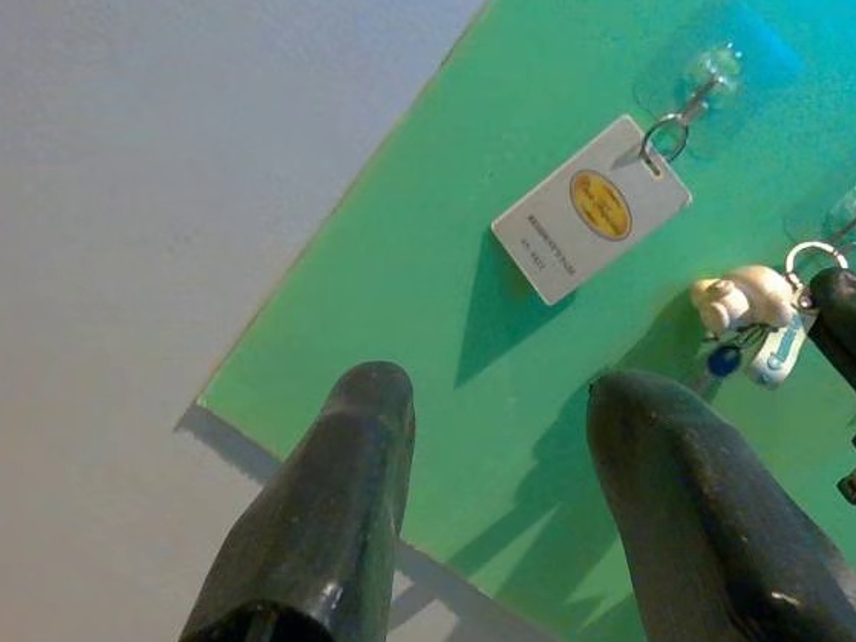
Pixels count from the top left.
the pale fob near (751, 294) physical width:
2.6 cm
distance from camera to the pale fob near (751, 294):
27.2 cm
